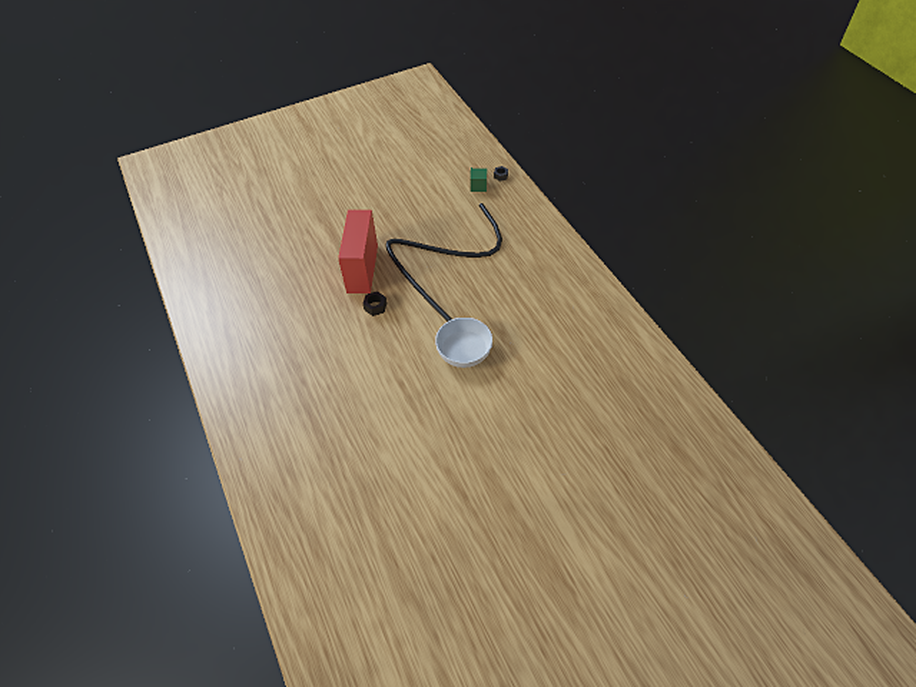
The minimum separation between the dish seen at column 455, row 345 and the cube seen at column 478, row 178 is 0.244 metres.
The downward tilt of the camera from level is 53°.
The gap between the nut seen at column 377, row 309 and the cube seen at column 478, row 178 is 0.226 metres.
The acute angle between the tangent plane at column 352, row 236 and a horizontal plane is 0°.
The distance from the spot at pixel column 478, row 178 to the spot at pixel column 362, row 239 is 0.215 metres.
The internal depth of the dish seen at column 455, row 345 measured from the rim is 0.017 metres.
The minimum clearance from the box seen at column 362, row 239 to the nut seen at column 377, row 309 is 0.011 metres.
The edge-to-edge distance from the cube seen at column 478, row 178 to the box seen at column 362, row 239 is 0.161 metres.
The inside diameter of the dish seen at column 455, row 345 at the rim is 0.063 metres.
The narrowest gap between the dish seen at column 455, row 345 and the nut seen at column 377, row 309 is 0.082 metres.
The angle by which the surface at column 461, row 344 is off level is 0°.
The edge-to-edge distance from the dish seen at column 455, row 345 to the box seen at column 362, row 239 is 0.115 metres.
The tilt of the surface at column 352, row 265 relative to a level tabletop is 88°.
